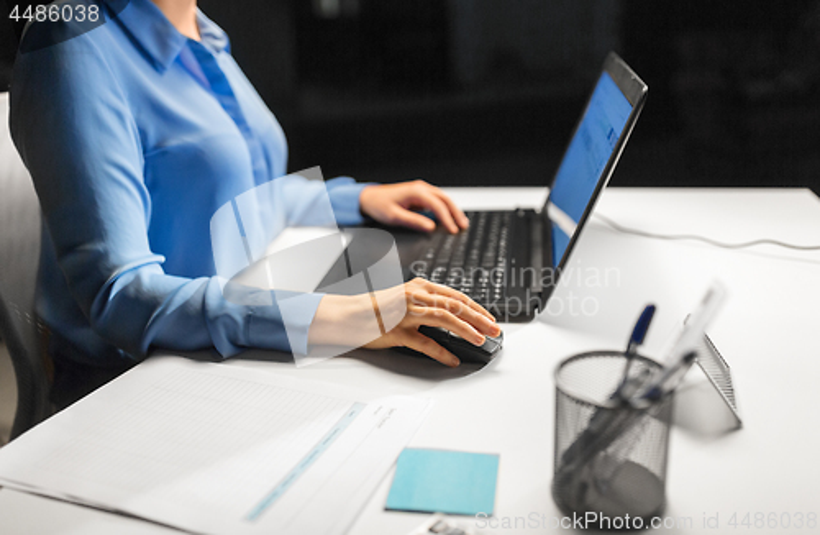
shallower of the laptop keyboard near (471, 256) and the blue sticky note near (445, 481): the blue sticky note
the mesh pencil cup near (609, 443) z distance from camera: 56.7 centimeters
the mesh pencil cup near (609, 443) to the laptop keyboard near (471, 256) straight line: 48.6 centimeters
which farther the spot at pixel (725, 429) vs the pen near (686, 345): the spot at pixel (725, 429)
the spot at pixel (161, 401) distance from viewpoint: 73.3 centimeters
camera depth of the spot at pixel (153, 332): 81.6 centimeters
